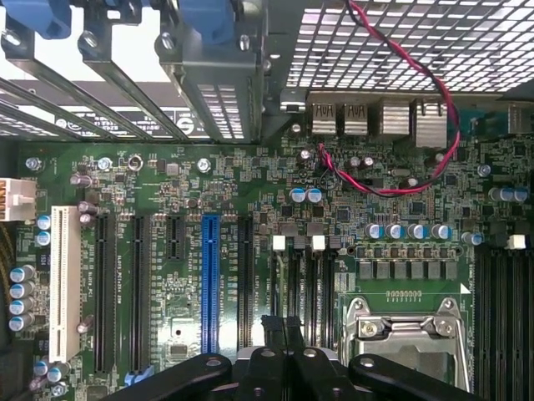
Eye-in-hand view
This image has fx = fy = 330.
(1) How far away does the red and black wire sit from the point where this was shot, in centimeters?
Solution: 9.0
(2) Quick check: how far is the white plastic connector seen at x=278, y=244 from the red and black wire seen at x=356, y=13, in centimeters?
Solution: 11.7
